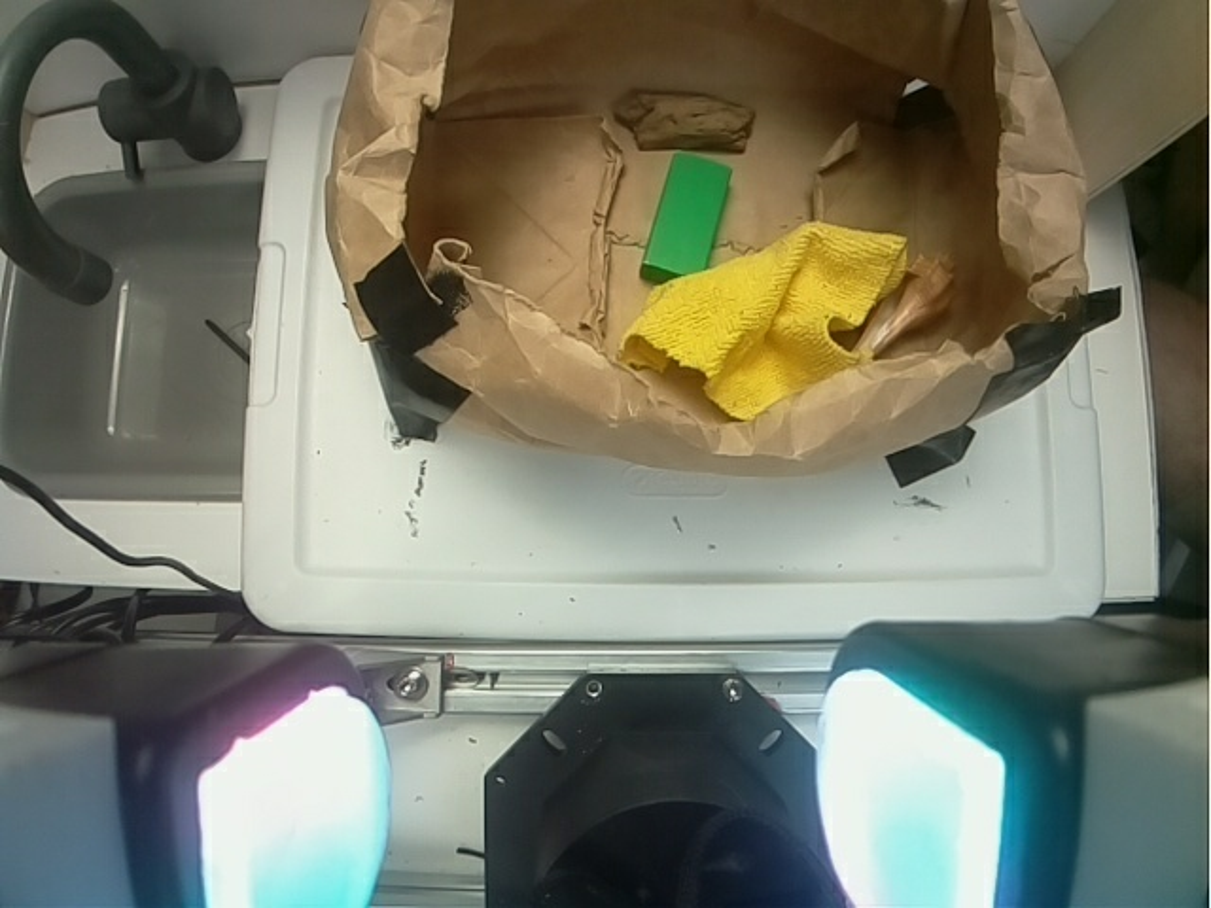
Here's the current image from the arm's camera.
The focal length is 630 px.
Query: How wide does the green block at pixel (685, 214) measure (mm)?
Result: Maybe 29 mm.
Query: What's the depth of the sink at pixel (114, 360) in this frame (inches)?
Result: Its depth is about 12.5 in.
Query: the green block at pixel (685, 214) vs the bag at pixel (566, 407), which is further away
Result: Looks like the green block.
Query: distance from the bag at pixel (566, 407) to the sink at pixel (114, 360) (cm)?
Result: Close to 27.9 cm.
